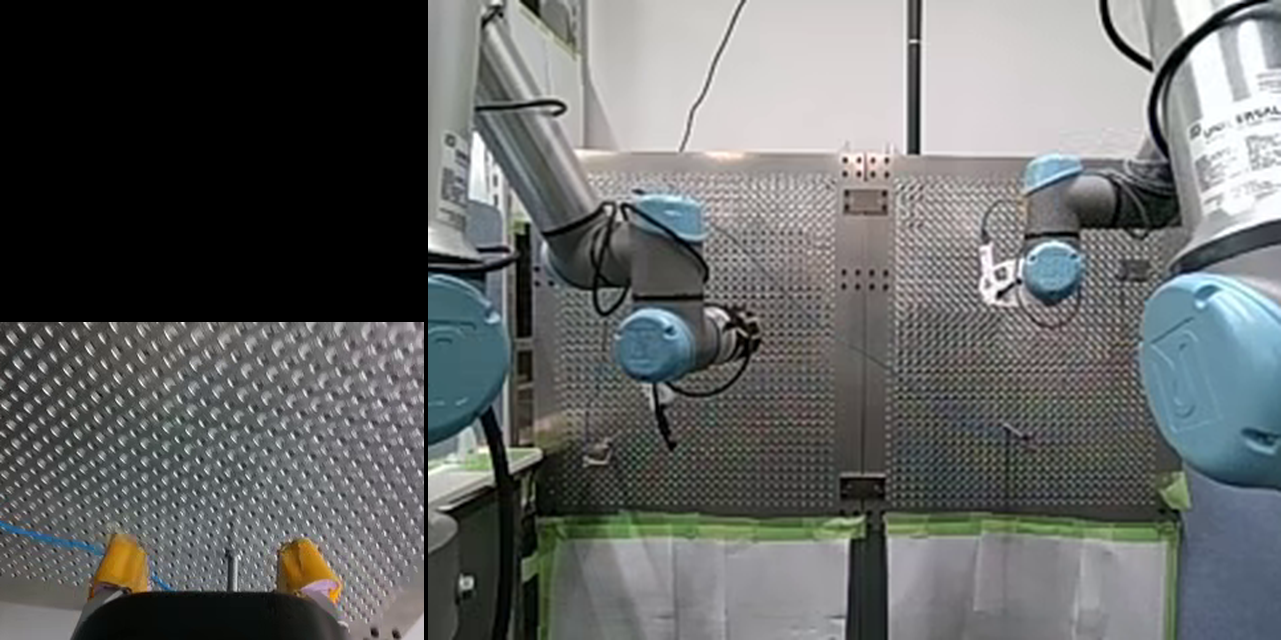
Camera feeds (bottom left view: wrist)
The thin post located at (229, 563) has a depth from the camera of 44.7 cm.
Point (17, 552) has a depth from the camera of 47.9 cm.
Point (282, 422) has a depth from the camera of 34.0 cm.
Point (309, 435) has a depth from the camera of 34.7 cm.
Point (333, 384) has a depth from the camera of 31.6 cm.
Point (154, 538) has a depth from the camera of 44.9 cm.
